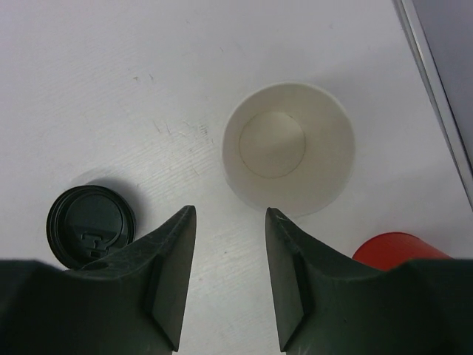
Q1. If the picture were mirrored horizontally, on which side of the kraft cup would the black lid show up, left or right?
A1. right

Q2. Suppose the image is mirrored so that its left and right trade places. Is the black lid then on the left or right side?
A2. right

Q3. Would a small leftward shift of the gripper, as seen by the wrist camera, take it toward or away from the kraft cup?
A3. away from

